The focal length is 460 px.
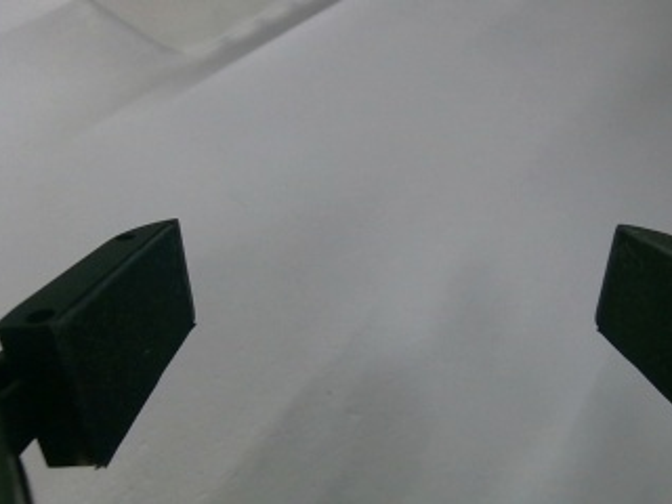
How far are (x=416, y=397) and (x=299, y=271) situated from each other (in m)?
0.06

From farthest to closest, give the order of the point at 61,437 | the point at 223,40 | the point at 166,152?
the point at 223,40, the point at 166,152, the point at 61,437

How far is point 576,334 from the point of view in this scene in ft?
0.48

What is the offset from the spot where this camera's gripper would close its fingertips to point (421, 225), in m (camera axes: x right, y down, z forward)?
(0.017, -0.012, 0.065)

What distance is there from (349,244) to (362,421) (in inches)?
2.58

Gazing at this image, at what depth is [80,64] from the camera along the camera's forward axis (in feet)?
0.86

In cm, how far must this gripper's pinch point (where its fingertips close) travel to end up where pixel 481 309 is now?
5.7

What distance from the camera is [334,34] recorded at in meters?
0.26

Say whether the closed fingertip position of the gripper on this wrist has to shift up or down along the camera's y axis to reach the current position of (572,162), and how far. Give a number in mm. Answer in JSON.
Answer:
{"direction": "up", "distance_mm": 40}

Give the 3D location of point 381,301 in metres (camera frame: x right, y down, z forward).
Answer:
(0.016, 0.017, 0.159)

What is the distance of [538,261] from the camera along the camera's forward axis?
16.2 centimetres

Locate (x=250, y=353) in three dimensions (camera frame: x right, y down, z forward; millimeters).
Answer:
(-28, 34, 153)

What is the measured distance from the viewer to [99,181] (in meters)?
0.21

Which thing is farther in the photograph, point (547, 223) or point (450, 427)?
point (547, 223)

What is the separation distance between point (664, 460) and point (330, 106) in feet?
0.62

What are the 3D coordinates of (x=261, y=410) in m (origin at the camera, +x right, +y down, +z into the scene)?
(-0.023, 0.049, 0.142)

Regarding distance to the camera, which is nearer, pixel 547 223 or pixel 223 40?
pixel 547 223

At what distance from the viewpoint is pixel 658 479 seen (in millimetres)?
119

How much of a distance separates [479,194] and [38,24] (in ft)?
0.96

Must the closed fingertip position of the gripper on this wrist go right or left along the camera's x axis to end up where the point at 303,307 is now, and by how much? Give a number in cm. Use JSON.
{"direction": "left", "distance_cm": 2.8}

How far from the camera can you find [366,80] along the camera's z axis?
0.23 meters

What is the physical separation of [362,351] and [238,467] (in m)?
0.05

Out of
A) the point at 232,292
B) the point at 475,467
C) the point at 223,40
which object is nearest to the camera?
the point at 475,467

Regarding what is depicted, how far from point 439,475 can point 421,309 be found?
0.172 feet

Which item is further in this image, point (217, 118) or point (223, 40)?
point (223, 40)

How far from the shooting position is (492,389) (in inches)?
5.43

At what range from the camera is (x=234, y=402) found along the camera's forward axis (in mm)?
144
